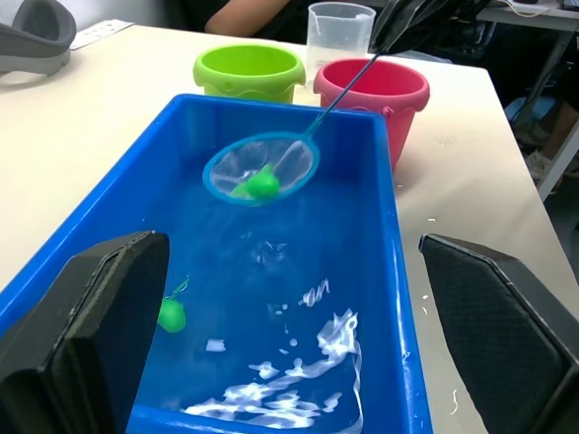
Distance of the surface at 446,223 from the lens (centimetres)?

Around 37.7 centimetres.

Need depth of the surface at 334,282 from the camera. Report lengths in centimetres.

That's 28.2 centimetres.

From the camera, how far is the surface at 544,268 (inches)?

Maybe 13.3 inches.

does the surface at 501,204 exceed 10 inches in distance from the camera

yes

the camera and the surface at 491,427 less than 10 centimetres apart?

yes

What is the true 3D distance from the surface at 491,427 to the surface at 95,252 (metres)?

That's roughly 0.082 metres.

